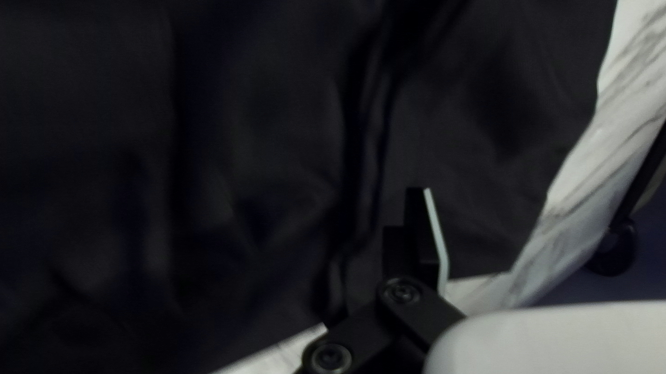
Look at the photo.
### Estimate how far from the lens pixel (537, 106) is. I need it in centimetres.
22.9 centimetres.

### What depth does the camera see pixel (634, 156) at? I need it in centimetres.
50.8 centimetres.

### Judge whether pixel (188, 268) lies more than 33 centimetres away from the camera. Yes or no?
No.

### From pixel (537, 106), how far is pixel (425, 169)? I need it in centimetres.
6.2 centimetres.

